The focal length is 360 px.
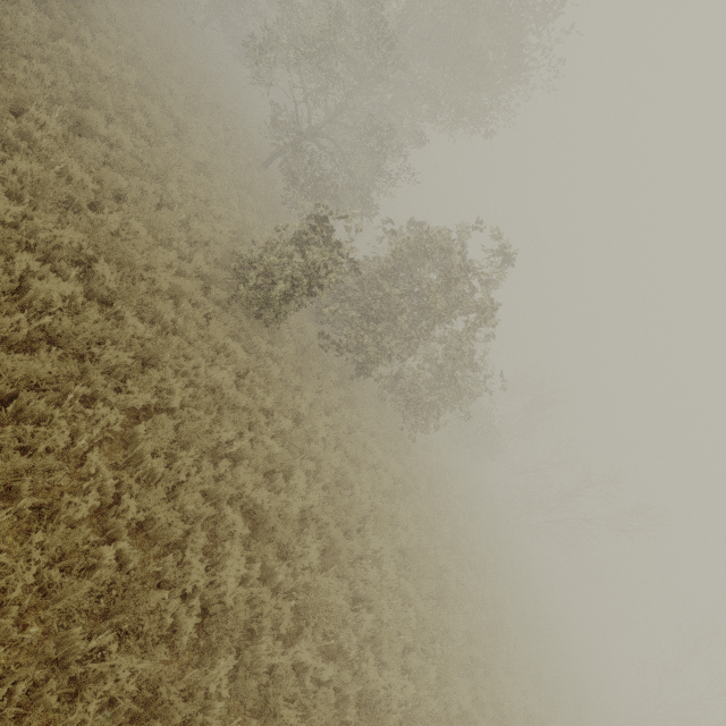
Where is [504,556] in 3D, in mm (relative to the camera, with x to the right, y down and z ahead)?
(9064, 12413, 23297)

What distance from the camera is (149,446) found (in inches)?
210

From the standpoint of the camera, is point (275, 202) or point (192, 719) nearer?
point (192, 719)

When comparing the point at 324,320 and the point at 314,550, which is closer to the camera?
the point at 314,550

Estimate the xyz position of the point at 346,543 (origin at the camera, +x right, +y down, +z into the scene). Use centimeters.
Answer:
(-37, 412, 827)

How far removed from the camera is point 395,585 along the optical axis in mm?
9172

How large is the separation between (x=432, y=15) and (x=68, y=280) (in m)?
21.3

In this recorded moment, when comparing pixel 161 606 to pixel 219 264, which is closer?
pixel 161 606

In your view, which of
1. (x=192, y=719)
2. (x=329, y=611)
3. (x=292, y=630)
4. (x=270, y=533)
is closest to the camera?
(x=192, y=719)

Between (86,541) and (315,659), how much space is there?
407 centimetres

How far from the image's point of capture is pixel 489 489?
113ft

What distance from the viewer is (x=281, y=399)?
365 inches

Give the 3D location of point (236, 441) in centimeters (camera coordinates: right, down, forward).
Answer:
(-256, 160, 736)

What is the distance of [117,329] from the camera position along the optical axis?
580 cm

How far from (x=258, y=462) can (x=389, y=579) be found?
5.37 meters

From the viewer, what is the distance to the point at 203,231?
1033 cm

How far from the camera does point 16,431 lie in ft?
13.9

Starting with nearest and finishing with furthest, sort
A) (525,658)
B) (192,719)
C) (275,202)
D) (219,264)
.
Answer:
1. (192,719)
2. (219,264)
3. (525,658)
4. (275,202)

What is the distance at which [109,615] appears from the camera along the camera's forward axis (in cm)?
413

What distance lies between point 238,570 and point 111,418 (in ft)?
9.93

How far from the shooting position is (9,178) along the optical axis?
5.82 meters

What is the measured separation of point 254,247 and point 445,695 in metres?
13.2
